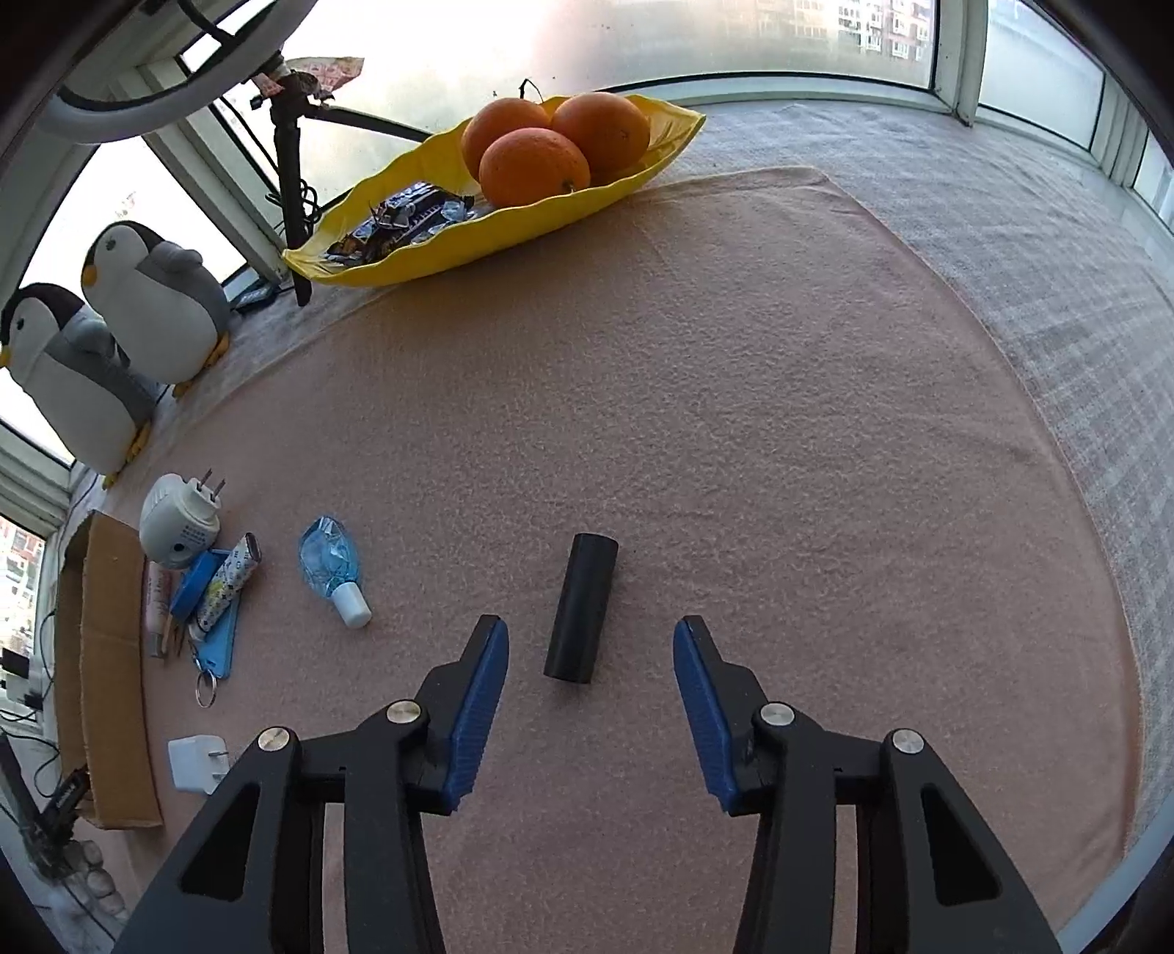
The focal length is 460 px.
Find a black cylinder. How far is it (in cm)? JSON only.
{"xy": [582, 610], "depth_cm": 15.1}
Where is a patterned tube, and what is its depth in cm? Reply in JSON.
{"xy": [228, 580], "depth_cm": 19.3}
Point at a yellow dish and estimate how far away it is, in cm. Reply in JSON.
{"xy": [441, 250], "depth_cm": 20.4}
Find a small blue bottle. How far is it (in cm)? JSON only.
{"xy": [331, 569], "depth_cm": 18.1}
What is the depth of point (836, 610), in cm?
14.4
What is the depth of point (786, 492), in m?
0.164
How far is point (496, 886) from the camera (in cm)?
13.0
